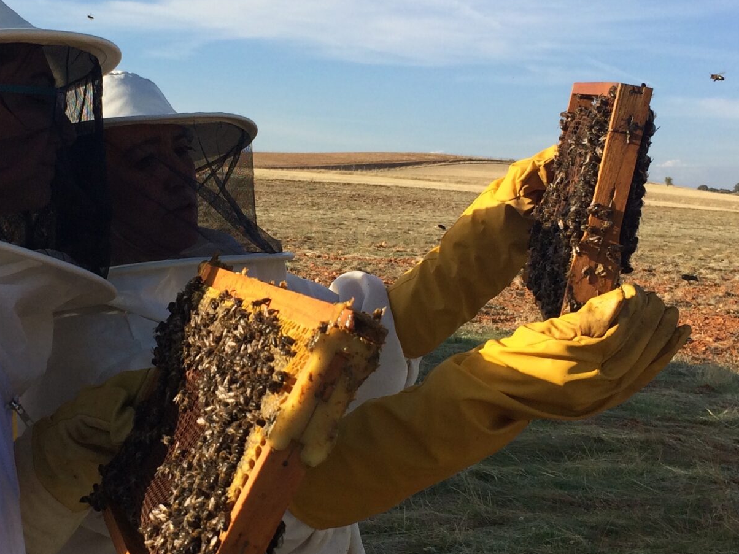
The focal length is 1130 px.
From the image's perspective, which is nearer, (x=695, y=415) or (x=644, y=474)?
(x=644, y=474)

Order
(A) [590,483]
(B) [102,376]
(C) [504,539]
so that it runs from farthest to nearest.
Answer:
(A) [590,483] → (C) [504,539] → (B) [102,376]

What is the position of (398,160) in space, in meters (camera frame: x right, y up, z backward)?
(1.90, 8.13, -79.41)

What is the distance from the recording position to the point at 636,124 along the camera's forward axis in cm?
250

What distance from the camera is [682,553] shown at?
771 centimetres

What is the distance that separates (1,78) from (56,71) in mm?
192

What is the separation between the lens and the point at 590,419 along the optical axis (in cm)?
1177

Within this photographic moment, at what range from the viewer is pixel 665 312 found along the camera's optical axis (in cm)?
232

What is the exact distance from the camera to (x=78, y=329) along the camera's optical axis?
112 inches

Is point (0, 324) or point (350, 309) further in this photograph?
point (0, 324)

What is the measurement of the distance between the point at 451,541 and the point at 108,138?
16.8ft

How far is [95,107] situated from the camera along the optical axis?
113 inches

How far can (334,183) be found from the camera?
54001 millimetres

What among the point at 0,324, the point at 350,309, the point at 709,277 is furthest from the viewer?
the point at 709,277

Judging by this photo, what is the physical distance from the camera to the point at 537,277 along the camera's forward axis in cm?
295

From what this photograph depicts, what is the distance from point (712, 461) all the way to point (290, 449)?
9125 mm

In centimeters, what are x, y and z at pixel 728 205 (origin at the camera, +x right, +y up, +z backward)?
(1763, 359, -5927)

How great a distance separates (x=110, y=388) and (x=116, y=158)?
117 centimetres

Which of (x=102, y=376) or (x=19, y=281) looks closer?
(x=19, y=281)

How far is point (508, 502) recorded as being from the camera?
873 cm

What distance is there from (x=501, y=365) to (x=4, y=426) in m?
0.98

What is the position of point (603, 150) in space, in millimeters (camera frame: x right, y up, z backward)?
(488, 270, -2483)

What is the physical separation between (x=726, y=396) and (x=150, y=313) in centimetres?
1117
